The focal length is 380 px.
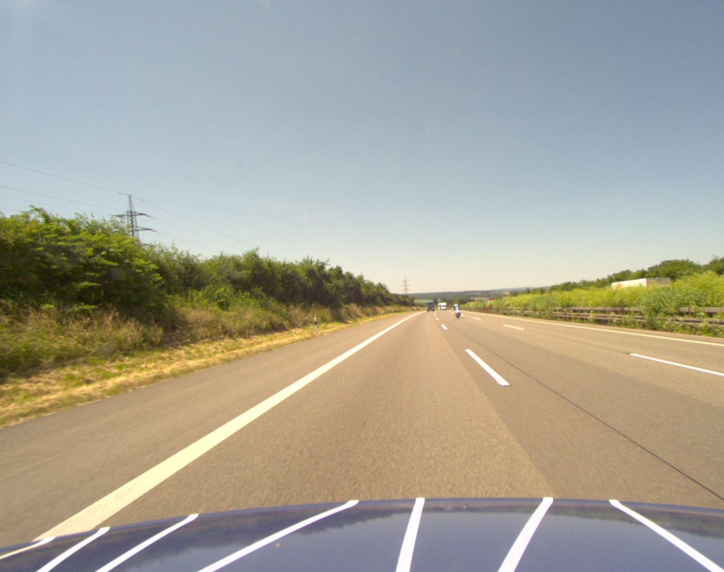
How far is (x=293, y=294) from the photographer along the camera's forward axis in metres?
37.6

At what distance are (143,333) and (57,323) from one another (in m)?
2.41

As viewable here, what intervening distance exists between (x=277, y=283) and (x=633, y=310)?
25.9 meters

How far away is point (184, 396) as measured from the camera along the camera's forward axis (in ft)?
26.8

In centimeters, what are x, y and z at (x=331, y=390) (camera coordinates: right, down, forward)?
(-57, 216, 785)

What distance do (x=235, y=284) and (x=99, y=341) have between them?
53.0 feet

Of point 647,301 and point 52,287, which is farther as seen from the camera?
point 647,301

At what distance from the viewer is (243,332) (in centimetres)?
2092

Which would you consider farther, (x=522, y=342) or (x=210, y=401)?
(x=522, y=342)

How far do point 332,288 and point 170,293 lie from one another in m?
28.6

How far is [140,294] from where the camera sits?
18.5m

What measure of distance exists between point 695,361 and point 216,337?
723 inches

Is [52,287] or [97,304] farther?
[97,304]

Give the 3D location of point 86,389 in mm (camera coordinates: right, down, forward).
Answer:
(-6423, 2507, 10040)

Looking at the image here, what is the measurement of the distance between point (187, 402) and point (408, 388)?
164 inches

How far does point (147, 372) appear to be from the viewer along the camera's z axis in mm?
12086

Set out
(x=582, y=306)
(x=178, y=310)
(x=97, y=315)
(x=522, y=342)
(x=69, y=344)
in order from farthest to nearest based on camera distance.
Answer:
(x=582, y=306) → (x=178, y=310) → (x=522, y=342) → (x=97, y=315) → (x=69, y=344)

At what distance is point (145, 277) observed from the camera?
1688cm

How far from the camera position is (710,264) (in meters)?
43.1

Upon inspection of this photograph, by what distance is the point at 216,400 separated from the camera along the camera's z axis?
7.65 metres

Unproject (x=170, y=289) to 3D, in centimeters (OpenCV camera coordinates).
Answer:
(-949, 28, 2115)

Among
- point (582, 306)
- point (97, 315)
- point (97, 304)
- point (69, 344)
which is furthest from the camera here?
point (582, 306)

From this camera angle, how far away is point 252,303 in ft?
85.4
